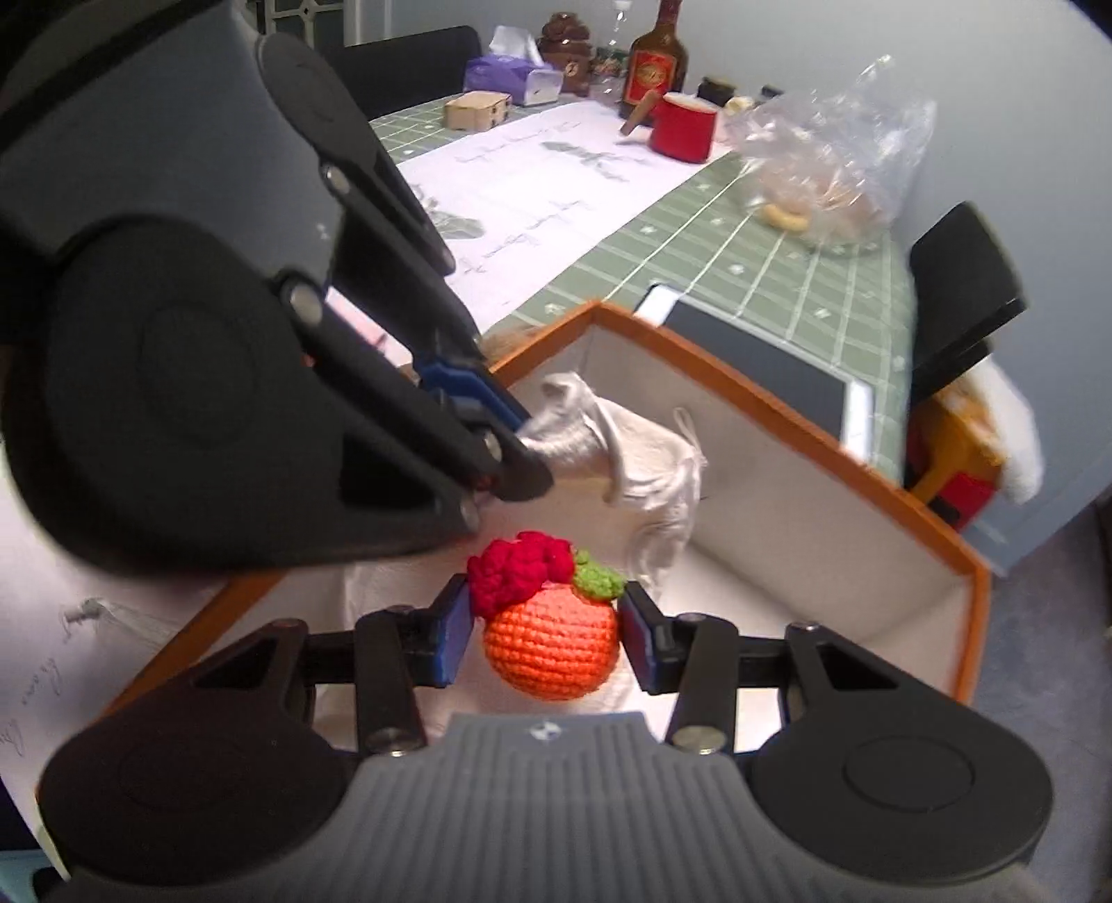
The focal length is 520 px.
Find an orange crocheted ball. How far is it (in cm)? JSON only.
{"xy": [554, 644], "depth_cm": 12.7}
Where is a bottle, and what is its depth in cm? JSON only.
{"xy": [658, 58], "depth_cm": 61.8}
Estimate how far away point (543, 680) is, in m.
0.127
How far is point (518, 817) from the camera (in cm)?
4.1
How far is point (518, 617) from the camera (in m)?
0.131
